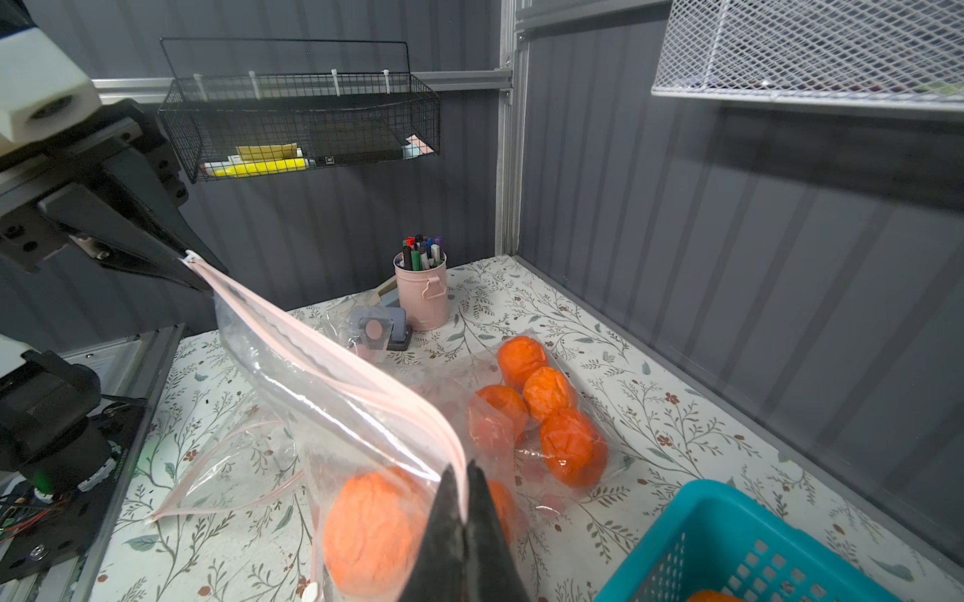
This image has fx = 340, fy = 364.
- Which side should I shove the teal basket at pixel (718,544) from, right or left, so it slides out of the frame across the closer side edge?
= left
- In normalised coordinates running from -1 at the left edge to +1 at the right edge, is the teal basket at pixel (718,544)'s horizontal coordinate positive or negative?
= positive
